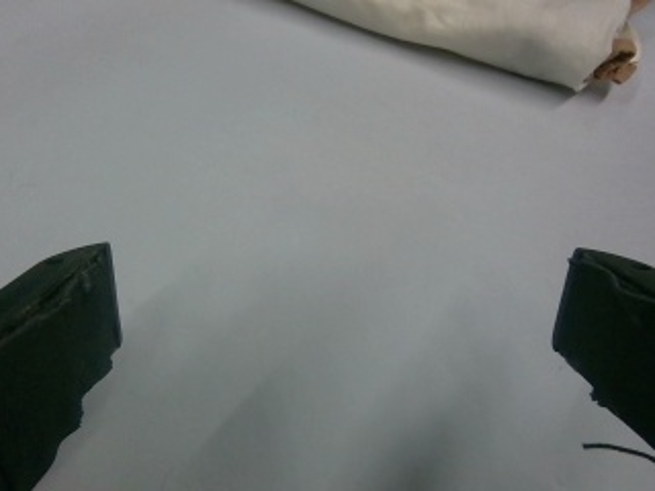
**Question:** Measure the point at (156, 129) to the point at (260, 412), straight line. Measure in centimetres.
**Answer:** Best guess: 13.6 centimeters.

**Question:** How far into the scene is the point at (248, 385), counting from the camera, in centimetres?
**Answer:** Looks like 13.0 centimeters.

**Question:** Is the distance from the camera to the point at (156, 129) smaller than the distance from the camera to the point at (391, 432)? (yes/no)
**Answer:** No

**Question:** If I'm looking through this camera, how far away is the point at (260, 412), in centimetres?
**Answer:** Looks like 12.5 centimeters.

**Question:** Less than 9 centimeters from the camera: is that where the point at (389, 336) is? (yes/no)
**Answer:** No

